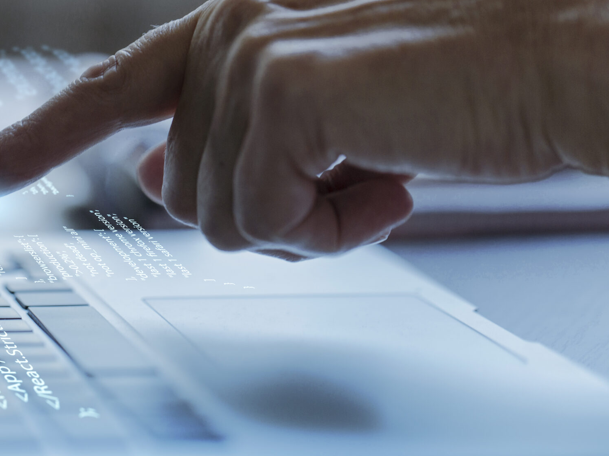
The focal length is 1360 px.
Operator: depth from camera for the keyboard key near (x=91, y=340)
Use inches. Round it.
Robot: Maybe 14 inches.
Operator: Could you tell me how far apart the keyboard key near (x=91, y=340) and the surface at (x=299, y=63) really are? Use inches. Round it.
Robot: I get 4 inches.
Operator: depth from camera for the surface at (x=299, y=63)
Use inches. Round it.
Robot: Estimated at 13 inches.
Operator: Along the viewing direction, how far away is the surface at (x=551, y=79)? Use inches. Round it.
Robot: It's about 13 inches away.
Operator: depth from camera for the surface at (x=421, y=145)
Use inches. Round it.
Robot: Maybe 13 inches.
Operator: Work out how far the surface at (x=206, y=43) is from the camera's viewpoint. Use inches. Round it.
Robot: 14 inches or so.
